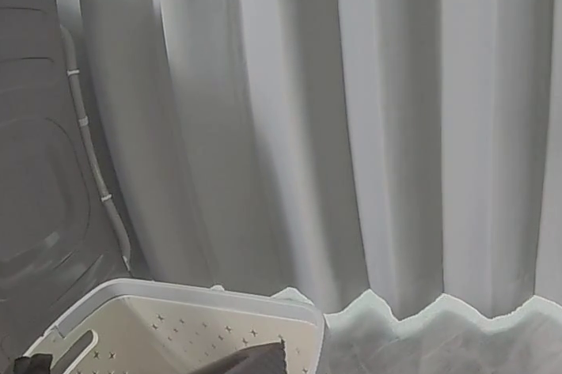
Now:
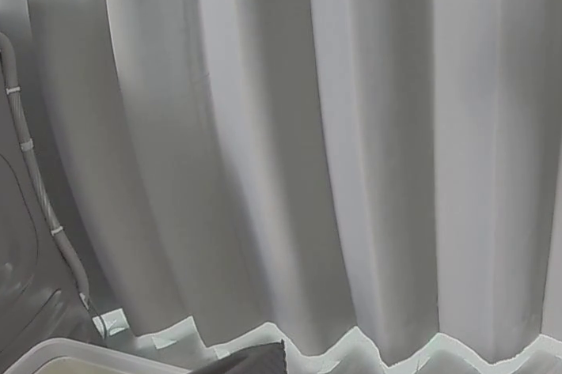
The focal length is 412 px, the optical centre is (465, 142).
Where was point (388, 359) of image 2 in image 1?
[399, 314]
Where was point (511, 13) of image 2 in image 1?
[506, 13]
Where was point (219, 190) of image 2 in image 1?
[252, 164]
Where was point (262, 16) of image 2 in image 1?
[299, 13]
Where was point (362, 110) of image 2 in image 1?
[384, 91]
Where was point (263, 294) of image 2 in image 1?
[288, 256]
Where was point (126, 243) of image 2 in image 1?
[163, 214]
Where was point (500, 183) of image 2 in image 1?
[497, 154]
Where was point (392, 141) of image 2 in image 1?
[407, 119]
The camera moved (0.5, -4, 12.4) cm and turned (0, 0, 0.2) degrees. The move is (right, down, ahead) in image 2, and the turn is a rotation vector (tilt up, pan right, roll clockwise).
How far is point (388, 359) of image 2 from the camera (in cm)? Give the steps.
Match in image 1: (399, 314)
Lens distortion: too large to triangulate
Estimated depth ≈ 73.4 cm
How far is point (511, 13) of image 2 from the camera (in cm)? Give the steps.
Match in image 1: (506, 13)
Lens distortion: small
With the camera's turn undone = (506, 13) rotated by (0, 0, -0.2) degrees = (506, 13)
Shift in x = 506 − 511 = -5 px, too small to triangulate
Estimated depth ≈ 53.8 cm
